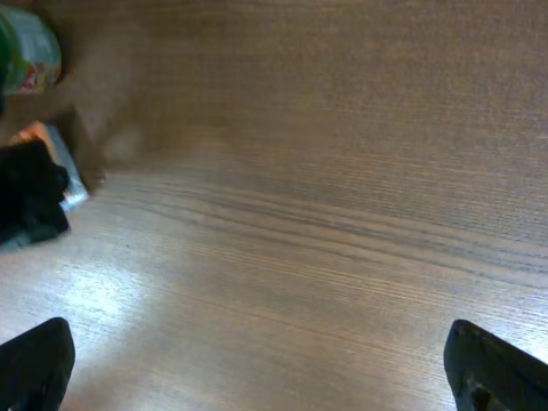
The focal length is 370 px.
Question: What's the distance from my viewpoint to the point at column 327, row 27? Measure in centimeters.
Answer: 24.9

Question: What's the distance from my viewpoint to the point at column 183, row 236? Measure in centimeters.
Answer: 31.7

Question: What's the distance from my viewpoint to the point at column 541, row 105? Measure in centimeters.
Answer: 22.3

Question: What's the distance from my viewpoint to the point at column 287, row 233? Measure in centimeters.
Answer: 28.7

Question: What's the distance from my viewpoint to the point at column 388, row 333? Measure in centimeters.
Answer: 27.9

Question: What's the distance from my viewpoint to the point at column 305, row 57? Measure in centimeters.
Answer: 25.7

